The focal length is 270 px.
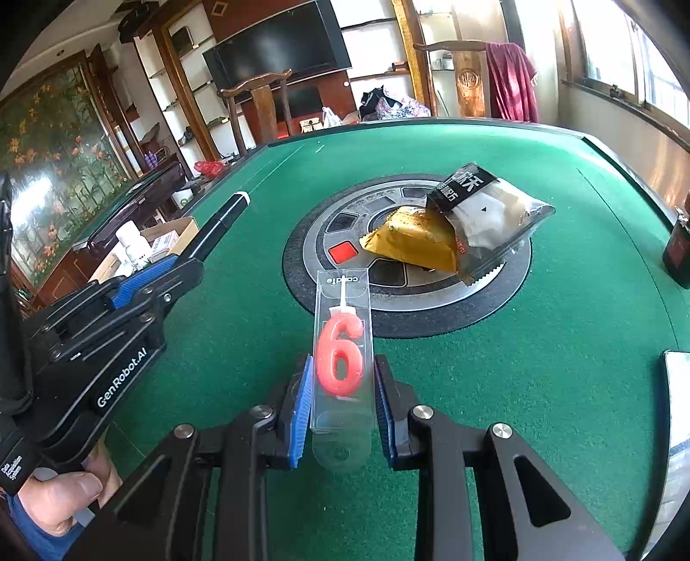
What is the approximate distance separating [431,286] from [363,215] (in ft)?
0.385

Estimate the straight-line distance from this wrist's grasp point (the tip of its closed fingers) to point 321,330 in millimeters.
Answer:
21

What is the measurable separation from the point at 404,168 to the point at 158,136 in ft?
11.720

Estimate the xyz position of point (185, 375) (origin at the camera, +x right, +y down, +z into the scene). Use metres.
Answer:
(-0.128, 0.068, 0.182)

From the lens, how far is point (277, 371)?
16.8 centimetres

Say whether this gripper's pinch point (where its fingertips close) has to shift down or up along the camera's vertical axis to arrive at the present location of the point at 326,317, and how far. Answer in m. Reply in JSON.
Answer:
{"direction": "up", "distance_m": 0.024}

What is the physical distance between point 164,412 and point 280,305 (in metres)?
0.135

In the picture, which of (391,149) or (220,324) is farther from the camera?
(391,149)

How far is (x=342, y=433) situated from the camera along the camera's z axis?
110mm

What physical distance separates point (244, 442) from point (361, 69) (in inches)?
92.86

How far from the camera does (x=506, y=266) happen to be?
17.7 cm

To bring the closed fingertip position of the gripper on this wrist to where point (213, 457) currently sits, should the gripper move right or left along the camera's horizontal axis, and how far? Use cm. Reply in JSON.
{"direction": "left", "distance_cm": 4.0}

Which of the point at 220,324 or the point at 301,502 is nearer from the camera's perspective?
the point at 301,502

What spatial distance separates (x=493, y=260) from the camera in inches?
5.48

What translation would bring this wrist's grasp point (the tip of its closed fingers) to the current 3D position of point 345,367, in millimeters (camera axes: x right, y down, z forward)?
(0, -1, -7)

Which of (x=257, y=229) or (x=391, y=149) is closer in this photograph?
(x=257, y=229)

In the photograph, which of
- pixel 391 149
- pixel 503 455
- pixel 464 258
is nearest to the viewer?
pixel 503 455

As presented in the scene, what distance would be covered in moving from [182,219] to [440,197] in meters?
0.316

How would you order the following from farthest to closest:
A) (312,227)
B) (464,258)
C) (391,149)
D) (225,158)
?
(225,158) → (391,149) → (312,227) → (464,258)

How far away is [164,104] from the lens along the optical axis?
1.864m

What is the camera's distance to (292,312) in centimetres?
20.0

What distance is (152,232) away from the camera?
1.060 feet

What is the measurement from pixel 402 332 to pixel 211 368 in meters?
0.144

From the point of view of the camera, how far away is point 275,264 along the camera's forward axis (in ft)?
0.813

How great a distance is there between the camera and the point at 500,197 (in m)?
0.136

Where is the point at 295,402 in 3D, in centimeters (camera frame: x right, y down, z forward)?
(-1.6, 3.8, 8.6)

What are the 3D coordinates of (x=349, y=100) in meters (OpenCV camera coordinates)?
(0.066, -1.585, 1.778)
